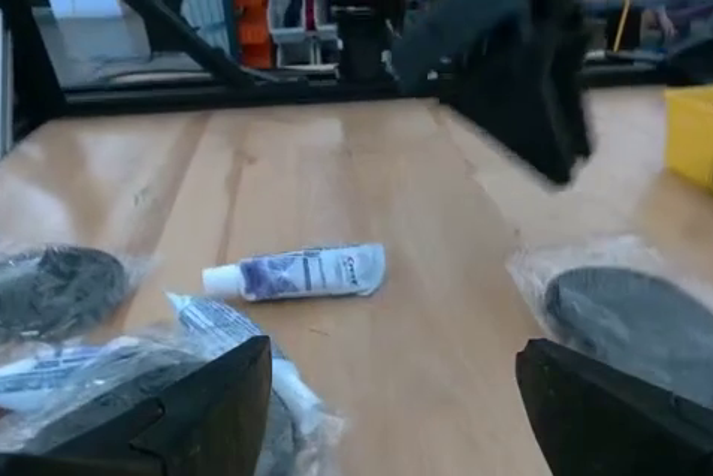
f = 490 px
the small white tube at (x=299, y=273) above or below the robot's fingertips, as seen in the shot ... above
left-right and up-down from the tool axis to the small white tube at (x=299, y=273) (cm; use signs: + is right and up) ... [-3.6, -3.5]
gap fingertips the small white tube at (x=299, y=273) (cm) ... 15.5
